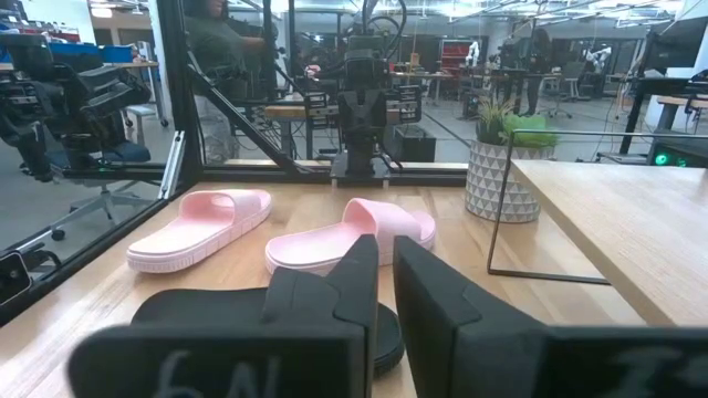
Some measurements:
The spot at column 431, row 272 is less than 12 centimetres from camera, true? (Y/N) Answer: Y
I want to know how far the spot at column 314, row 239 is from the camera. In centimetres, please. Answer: I'd say 46.5 centimetres.
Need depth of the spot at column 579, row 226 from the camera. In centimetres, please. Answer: Depth: 23.7 centimetres.
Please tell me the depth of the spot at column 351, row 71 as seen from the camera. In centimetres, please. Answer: Roughly 54.4 centimetres from the viewpoint.
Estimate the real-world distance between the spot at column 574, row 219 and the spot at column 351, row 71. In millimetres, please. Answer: About 393 millimetres.
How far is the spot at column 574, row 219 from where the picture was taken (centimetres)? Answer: Somewhere near 24.6 centimetres.
